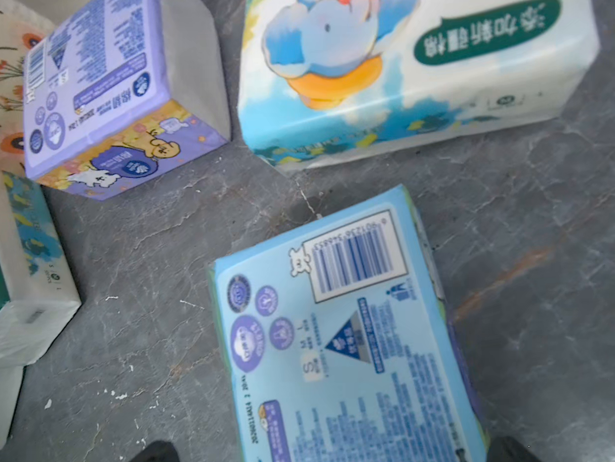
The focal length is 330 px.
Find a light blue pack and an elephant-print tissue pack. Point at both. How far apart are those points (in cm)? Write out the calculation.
Light blue pack: at (363, 435), depth ≈ 11.9 cm
Elephant-print tissue pack: at (387, 60), depth ≈ 13.0 cm
Gap across the image ≈ 13.2 cm
Depth gap = 13.0 − 11.9 = 1.1 cm
Total distance = √(gap across the image² + depth gap²) = √(13.2² + 1.1²) = 13.2 cm
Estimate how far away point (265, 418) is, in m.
0.14
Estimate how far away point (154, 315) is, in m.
0.25
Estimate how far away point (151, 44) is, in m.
0.19
